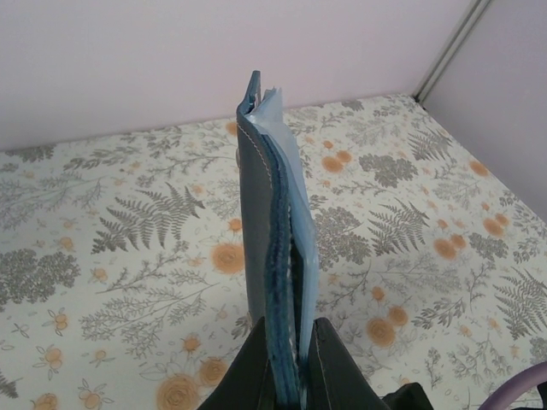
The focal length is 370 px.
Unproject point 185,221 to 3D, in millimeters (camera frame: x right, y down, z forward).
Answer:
(-119, 23, 508)

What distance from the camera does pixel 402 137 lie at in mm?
785

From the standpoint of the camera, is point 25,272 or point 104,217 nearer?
point 25,272

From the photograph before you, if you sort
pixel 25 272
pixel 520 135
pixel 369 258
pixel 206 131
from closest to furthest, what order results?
pixel 25 272 < pixel 369 258 < pixel 206 131 < pixel 520 135

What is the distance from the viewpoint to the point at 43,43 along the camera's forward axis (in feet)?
1.415

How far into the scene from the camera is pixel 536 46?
2.381ft

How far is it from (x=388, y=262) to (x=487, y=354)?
180mm

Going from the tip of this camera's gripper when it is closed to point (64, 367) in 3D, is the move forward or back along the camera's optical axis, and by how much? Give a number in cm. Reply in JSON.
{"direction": "forward", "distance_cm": 26.8}

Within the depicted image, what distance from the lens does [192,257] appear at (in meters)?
0.476

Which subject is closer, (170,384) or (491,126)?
(170,384)

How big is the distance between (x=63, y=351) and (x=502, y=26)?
96.2 centimetres

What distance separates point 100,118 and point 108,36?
127 mm

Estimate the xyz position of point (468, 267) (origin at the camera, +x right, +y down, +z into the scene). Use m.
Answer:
(0.320, 0.103, 0.592)

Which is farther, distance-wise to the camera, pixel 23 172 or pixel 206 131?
pixel 206 131

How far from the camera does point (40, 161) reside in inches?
20.04

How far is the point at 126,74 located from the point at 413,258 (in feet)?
1.643

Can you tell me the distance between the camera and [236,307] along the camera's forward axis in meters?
0.447

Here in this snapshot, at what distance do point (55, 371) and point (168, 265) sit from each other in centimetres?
15.5

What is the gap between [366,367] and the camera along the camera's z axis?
1.447 ft

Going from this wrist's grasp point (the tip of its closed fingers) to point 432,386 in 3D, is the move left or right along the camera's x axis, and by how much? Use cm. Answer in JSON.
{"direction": "right", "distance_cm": 19.1}

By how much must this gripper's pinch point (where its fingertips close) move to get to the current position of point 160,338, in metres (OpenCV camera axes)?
(-0.128, 0.110, 0.308)

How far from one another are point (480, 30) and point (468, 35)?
1.07 inches

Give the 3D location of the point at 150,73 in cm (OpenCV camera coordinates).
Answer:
(-17.4, -18.8, 53.0)

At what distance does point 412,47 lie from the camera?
0.797 m

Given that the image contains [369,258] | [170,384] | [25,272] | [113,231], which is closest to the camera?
[170,384]

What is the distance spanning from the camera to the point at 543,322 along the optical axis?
0.557 metres

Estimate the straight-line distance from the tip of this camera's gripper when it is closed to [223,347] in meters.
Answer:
0.348
